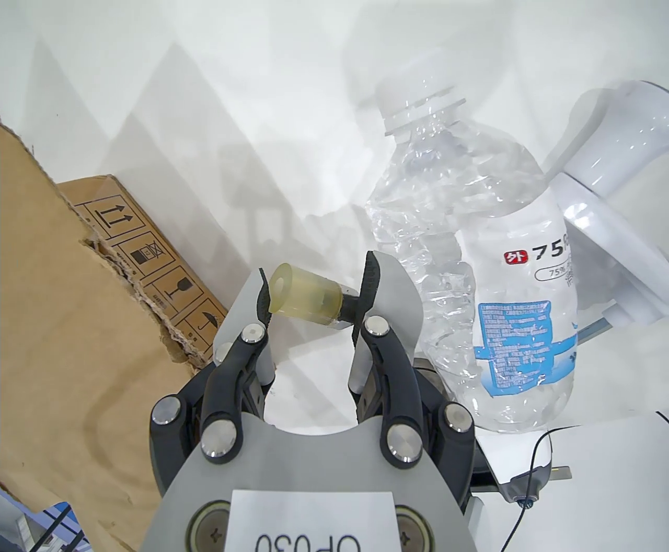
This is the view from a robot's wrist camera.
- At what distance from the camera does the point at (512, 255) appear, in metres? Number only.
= 0.090
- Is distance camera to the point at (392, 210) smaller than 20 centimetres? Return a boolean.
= True
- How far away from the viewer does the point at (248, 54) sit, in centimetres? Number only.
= 13.0
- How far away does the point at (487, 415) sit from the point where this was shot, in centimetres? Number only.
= 12.1
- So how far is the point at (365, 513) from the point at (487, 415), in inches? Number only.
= 4.3
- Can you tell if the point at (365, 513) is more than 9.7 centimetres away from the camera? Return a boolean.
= False
